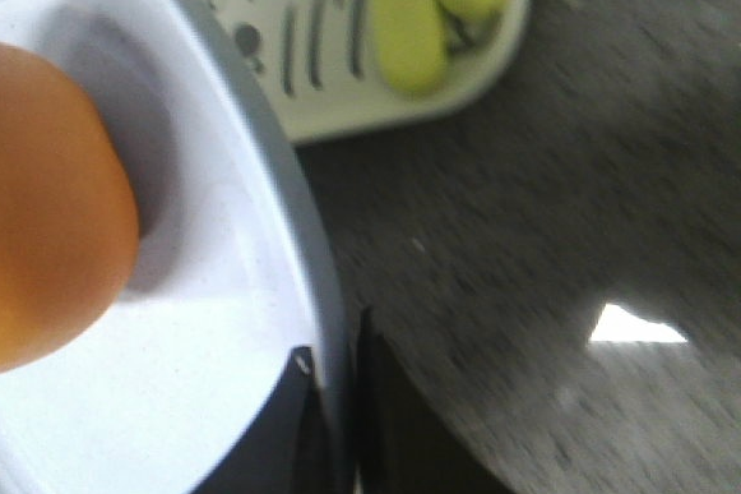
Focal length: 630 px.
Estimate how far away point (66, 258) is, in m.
0.13
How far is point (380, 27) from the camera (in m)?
0.19
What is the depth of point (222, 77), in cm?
9.9
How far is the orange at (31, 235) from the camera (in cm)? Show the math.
Physical size ≈ 6.6 cm
Edge pixels: (31, 55), (31, 360)
Apparent size = 360 - 55 = 305 px
Depth = focal length × physical size / apparent size = 630 × 6.6 / 305 = 13.6 cm
